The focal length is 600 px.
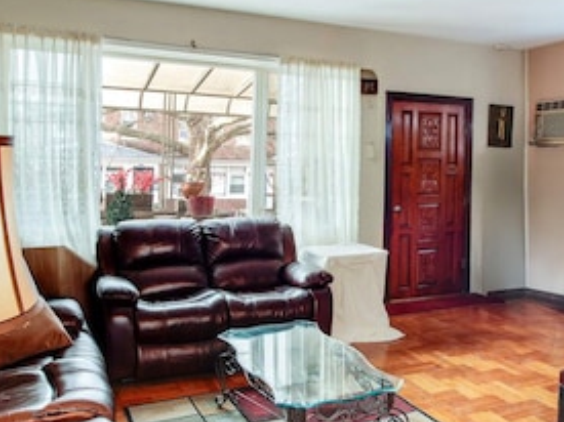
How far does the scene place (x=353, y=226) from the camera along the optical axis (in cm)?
524

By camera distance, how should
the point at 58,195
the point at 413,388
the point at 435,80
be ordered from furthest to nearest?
the point at 435,80, the point at 58,195, the point at 413,388

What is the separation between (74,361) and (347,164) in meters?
3.03

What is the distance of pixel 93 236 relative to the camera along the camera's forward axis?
14.9ft

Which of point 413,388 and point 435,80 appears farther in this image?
point 435,80

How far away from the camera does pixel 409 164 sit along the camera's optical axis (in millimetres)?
5603

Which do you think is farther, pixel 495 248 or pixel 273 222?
pixel 495 248

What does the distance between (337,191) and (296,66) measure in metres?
1.10

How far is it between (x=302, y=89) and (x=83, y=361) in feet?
9.94

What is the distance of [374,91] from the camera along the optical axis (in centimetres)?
538

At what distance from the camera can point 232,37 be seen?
496 cm

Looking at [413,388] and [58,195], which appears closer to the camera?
[413,388]

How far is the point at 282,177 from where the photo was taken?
5074 millimetres

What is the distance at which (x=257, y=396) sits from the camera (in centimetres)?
340

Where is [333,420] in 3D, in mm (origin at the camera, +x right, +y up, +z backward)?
(216, -838, -2340)

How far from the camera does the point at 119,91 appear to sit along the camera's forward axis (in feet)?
16.4

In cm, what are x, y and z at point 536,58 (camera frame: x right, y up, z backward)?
(260, 155, -578)

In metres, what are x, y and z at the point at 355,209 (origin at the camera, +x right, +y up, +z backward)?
(0.68, 0.00, -5.23)

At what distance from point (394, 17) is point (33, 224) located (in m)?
3.15

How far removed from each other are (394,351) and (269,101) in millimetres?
2381

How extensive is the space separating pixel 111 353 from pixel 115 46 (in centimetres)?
231

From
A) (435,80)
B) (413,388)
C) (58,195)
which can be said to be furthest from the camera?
(435,80)

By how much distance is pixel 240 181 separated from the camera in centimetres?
528
